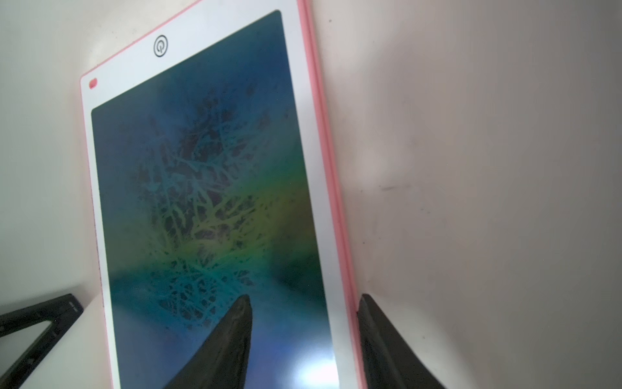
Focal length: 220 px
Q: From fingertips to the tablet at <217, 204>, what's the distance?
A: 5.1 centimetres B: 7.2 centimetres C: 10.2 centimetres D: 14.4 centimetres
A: B
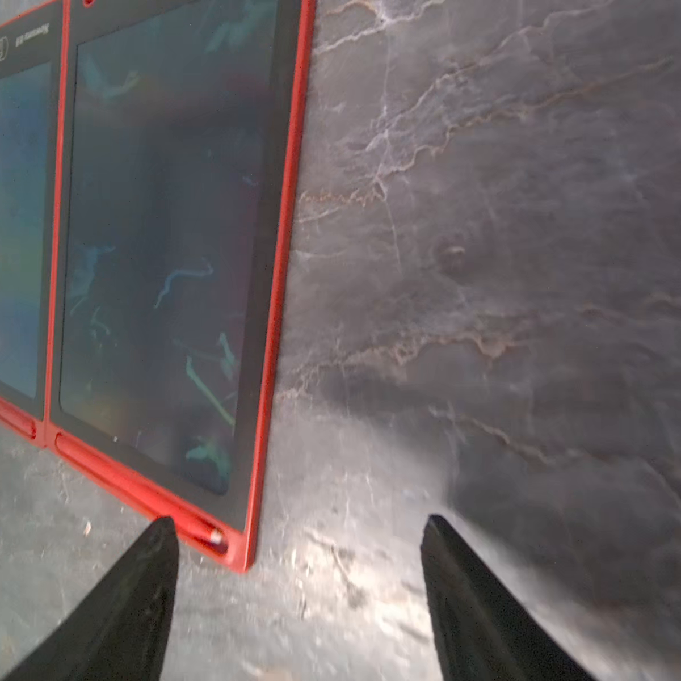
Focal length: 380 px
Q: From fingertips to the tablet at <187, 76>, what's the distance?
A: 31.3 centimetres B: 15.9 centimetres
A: B
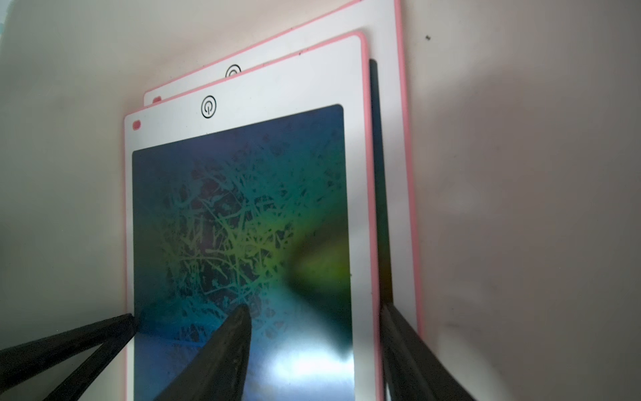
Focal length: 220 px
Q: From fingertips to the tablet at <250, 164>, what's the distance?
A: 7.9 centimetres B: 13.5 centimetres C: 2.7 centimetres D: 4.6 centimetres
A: A
